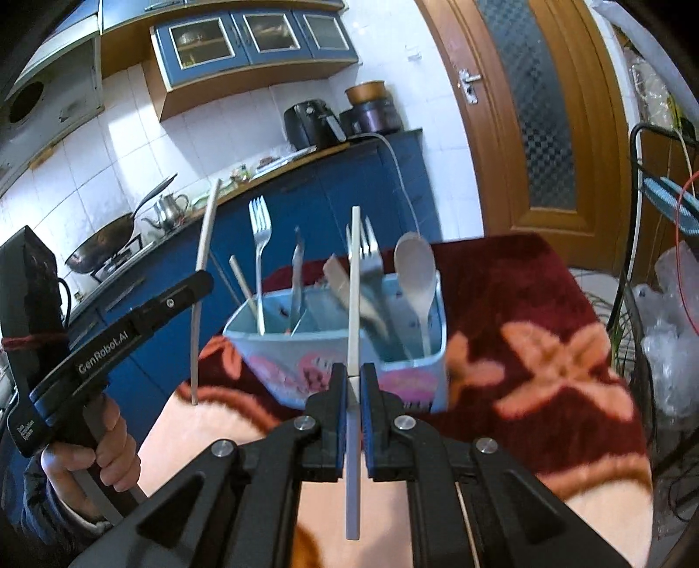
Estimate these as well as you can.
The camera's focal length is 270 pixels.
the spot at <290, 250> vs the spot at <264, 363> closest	spot at <264, 363>
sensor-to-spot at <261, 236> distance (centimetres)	26.6
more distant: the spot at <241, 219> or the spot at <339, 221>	spot at <339, 221>
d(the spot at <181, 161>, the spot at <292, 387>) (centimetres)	123.0
